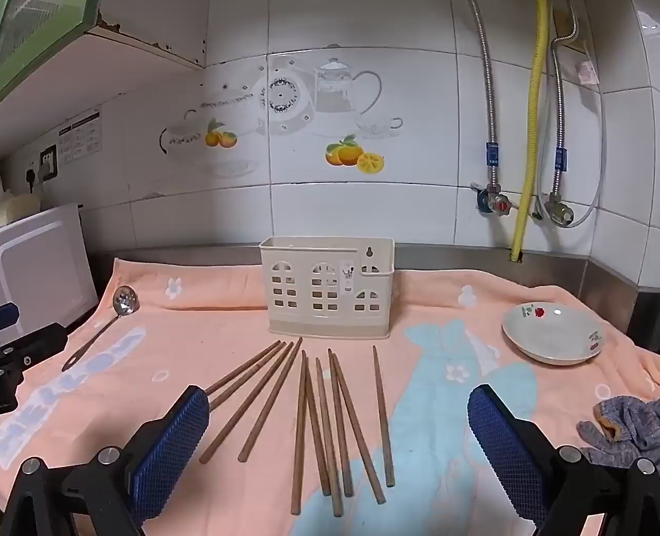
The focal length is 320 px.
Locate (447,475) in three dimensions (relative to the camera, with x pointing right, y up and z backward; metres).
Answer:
(0.109, -0.190, -0.236)

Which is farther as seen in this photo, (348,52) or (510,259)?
(510,259)

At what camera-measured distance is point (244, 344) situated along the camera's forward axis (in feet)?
1.53

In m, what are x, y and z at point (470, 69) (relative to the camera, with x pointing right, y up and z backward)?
(0.242, 0.356, -0.447)

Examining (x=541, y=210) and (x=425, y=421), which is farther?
(x=541, y=210)

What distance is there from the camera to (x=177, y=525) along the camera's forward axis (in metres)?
0.18

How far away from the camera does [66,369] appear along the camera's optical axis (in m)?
0.38

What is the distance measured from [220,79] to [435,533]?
0.71 m

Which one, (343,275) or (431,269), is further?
(431,269)

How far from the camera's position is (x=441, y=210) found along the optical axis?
1.766 feet

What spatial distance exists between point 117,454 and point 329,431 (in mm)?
279

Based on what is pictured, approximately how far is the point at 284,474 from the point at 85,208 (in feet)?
2.45

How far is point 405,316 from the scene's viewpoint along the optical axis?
0.54 m

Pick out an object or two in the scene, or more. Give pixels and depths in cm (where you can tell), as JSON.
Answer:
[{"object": "white dish", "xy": [553, 335], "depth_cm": 43.3}, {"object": "grey cloth", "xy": [644, 429]}]

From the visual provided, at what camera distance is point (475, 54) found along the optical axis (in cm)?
43.5

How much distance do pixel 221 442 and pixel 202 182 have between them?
1.529ft

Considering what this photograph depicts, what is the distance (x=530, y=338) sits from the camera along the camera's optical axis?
0.44m

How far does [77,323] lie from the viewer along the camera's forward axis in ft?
1.73
